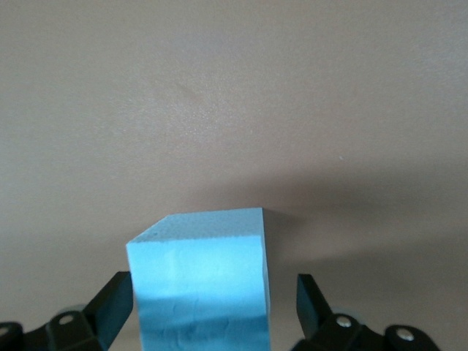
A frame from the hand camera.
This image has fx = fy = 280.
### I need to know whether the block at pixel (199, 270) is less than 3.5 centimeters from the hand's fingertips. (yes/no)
no

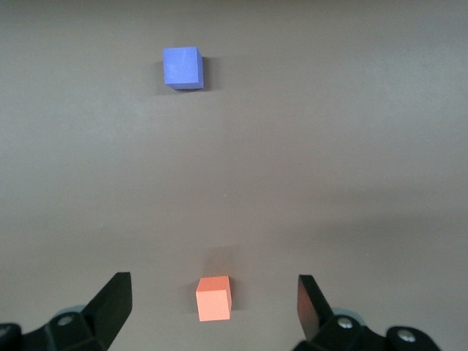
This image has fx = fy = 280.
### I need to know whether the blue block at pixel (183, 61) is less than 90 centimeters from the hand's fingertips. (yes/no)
yes

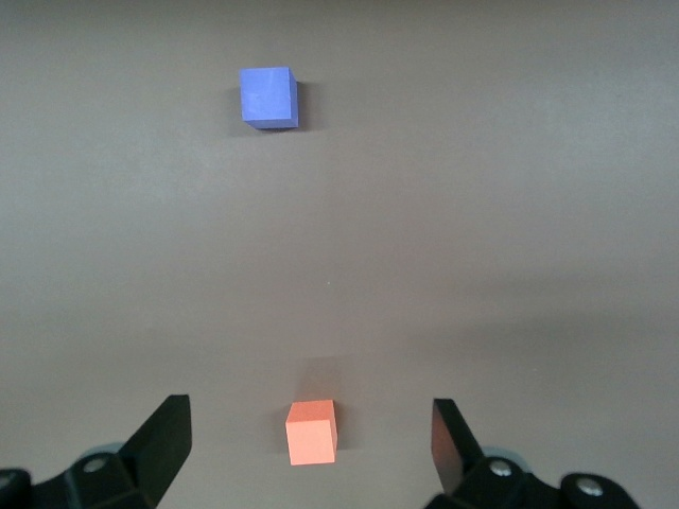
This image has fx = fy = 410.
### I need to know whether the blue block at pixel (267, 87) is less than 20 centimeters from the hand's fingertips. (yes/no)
no

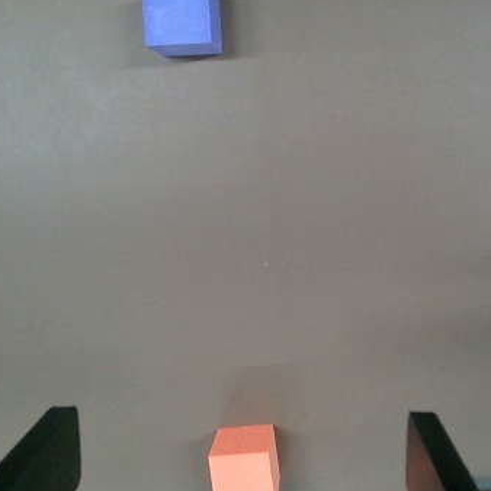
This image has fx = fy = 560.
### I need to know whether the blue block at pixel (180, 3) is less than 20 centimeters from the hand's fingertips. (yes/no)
no

